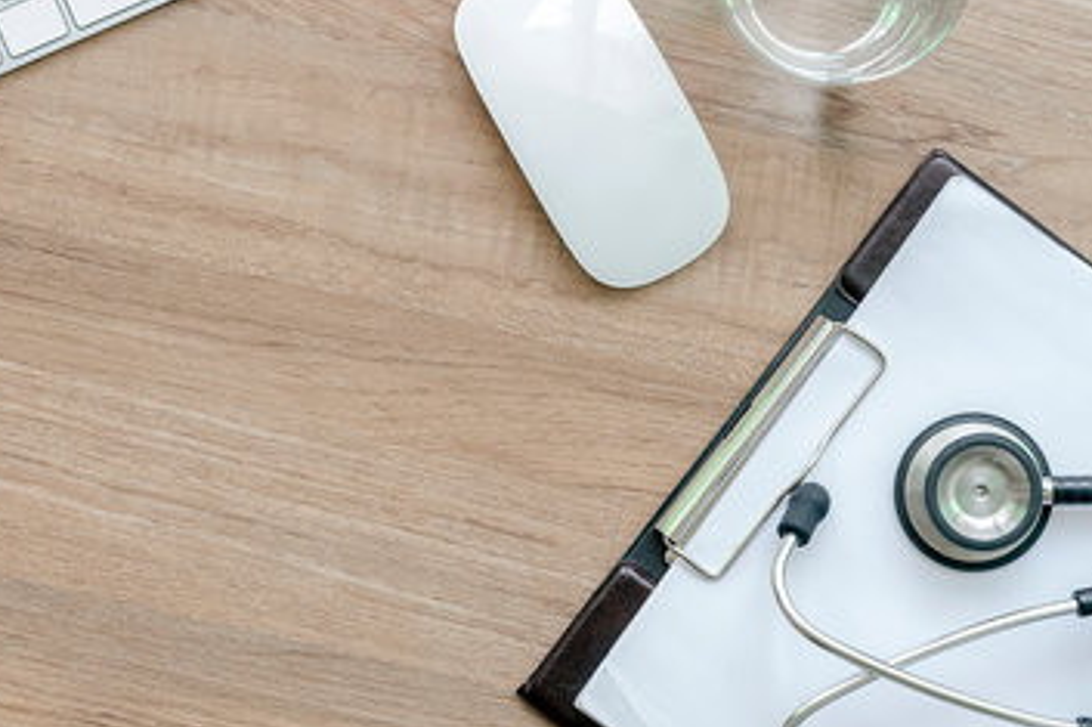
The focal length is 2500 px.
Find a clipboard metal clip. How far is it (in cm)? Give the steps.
Pixel: (753, 437)
Edge pixels: (669, 561), (852, 329)
Size in pixels = √((852 - 669)² + (561 - 329)²) = 295 px
Physical size ≈ 9.5 cm
Distance = focal length × physical size / size in pixels = 2500 × 9.5 / 295 = 80.5 cm
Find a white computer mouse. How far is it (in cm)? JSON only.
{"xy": [592, 116], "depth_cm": 80.2}
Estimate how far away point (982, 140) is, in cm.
81.3
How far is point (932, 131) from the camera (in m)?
0.814
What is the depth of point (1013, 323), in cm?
80.4
